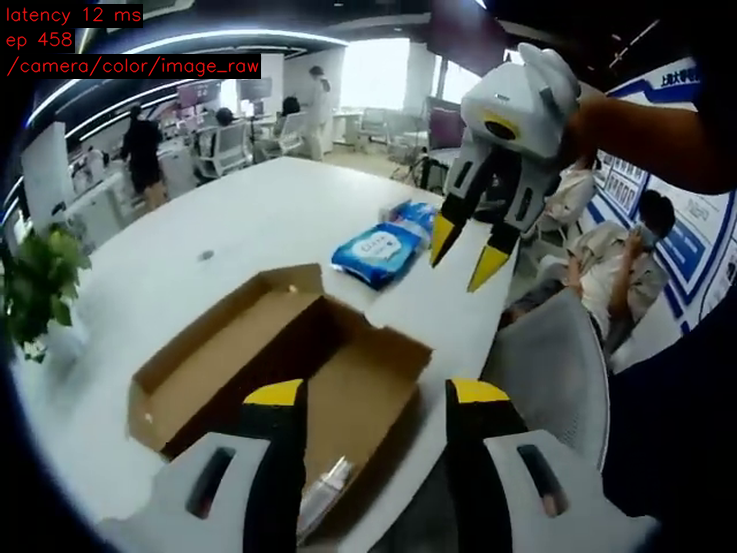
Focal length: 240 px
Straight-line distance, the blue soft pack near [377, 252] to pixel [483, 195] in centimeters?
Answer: Around 28.0 cm, point to point.
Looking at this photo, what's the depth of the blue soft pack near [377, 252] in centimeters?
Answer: 46.3 cm, roughly.
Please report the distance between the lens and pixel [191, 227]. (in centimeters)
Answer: Approximately 56.5 cm.
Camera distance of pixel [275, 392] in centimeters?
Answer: Approximately 8.6 cm.
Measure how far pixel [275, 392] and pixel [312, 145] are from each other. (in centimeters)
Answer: Estimated: 387.1 cm.
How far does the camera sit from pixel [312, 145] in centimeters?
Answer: Roughly 325.5 cm.
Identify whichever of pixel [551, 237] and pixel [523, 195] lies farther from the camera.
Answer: It would be pixel [551, 237].
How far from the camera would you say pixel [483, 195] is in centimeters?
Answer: Pixel [483, 195] sits about 20.4 cm away.
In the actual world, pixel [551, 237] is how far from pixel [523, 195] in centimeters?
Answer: It comes to 173.8 cm.
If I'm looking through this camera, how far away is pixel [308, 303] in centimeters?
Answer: It's 29.2 cm away.
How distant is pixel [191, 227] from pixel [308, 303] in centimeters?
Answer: About 57.5 cm, straight-line.
